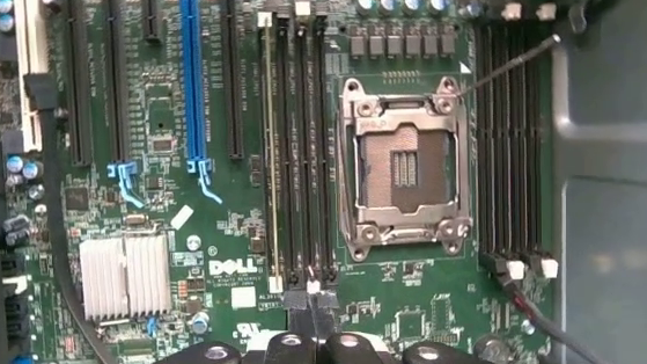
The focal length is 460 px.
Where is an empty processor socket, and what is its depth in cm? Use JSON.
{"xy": [404, 161], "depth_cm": 25.9}
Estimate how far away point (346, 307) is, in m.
0.262
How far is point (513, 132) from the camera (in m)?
0.263
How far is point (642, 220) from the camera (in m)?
0.212
